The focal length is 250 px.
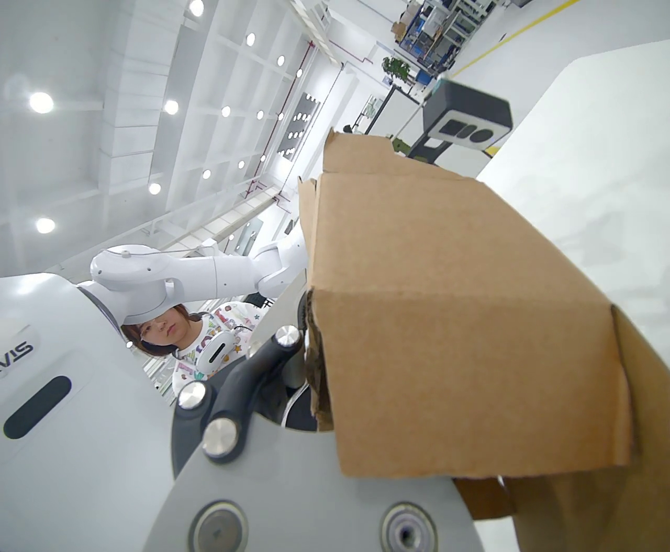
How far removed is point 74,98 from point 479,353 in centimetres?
474.7

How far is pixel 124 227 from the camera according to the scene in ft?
13.893

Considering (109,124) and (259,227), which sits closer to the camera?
(109,124)

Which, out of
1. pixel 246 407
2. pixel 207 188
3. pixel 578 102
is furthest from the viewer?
pixel 207 188

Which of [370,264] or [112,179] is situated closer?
[370,264]

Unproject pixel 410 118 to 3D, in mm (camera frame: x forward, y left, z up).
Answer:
(1156, -364, 672)

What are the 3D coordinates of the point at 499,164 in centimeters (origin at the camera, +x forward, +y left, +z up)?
(43.2, -29.6, 17.1)

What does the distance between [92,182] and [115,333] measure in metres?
4.880

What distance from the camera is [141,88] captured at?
3.476 metres

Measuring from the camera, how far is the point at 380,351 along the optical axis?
0.057 metres

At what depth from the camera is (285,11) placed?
429.2cm

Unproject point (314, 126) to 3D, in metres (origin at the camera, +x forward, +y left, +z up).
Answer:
(5.200, 0.407, 2.829)

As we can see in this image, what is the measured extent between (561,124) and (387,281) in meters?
0.459

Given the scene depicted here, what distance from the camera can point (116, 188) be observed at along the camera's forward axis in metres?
3.865

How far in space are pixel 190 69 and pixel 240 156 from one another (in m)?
2.030

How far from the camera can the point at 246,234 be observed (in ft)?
19.163

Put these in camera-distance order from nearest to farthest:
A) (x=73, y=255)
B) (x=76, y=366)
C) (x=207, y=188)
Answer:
1. (x=76, y=366)
2. (x=73, y=255)
3. (x=207, y=188)

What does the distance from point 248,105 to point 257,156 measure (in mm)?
1217

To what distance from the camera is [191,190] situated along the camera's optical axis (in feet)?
16.669

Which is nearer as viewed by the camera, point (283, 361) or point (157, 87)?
point (283, 361)

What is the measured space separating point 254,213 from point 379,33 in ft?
13.543

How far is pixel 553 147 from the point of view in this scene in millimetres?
331

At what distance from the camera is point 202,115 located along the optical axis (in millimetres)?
4399
